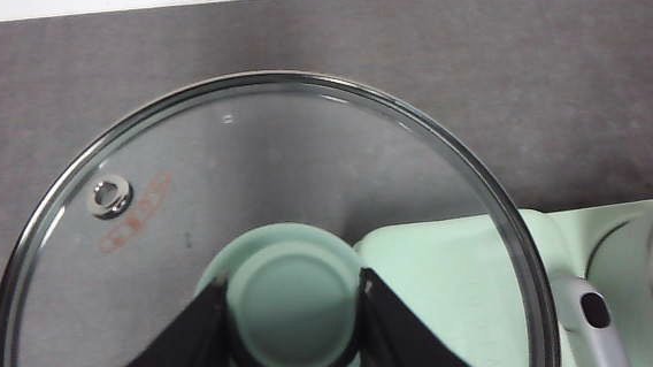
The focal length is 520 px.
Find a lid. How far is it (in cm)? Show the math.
Location: (485, 297)
Edges: (13, 255), (536, 255)
Apparent size = 536 - 13 = 523 px
True size ≈ 15.6 cm
Distance from the camera = focal length * true size / apparent size = 520 * 15.6 / 523 = 15.5 cm
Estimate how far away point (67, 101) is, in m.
0.550
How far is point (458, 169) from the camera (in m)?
0.170
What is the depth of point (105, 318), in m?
0.159
